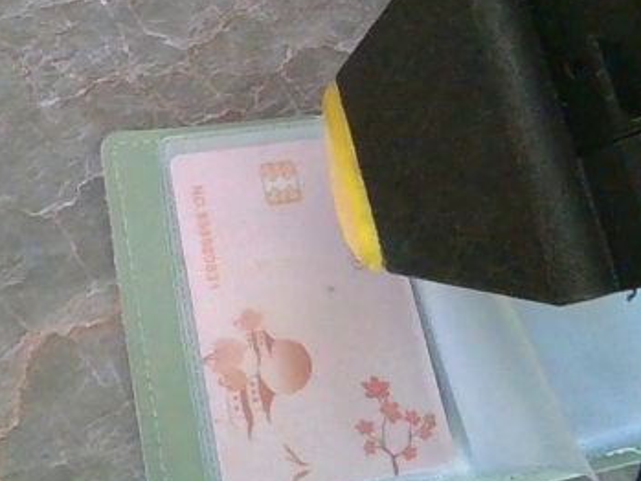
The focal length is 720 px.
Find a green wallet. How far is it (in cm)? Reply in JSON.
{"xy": [636, 386], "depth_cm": 18.0}
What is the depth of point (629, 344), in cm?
18.4
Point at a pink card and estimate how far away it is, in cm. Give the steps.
Position in the image: (322, 390)
Endpoints: (197, 335), (410, 291)
Size in pixels = sqrt((410 - 197)^2 + (335 - 291)^2) = 217 px
True size ≈ 5.3 cm
Depth = focal length * true size / size in pixels = 720 * 5.3 / 217 = 17.6 cm
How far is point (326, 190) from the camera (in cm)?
18.6
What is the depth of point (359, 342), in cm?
17.3
